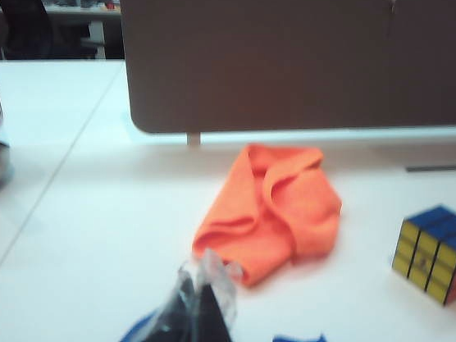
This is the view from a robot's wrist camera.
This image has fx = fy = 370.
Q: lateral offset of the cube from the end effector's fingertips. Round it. 19 centimeters right to line up with the cube.
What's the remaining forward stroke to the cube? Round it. 18 centimeters or so.
